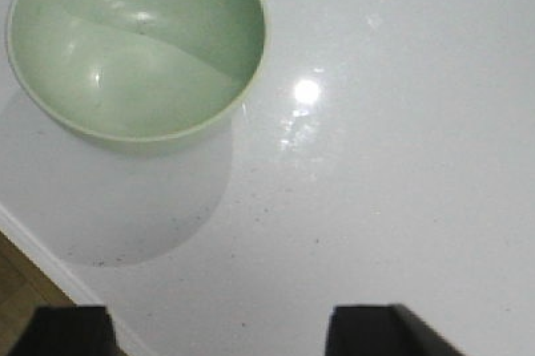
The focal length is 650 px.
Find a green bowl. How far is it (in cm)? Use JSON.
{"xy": [137, 31], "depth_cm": 40.4}
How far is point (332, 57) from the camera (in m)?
0.41
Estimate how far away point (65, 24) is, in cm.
37.0
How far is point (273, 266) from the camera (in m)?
0.35
